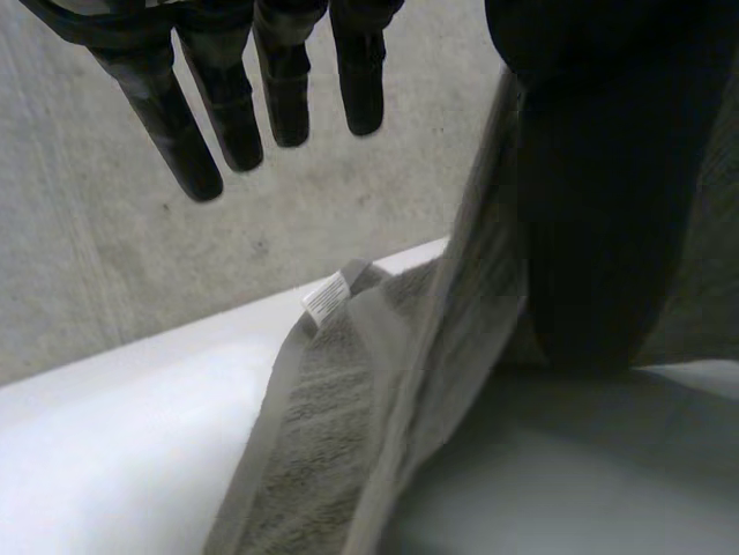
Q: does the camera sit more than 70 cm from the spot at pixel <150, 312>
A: no
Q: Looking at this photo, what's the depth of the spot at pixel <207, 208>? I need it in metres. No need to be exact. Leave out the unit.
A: 0.61
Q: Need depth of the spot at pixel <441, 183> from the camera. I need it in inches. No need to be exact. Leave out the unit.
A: 35
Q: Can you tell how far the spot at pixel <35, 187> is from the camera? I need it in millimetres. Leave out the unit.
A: 488
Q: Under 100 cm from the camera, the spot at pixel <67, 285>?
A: yes
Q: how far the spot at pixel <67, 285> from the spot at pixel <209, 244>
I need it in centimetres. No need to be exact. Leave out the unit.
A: 17
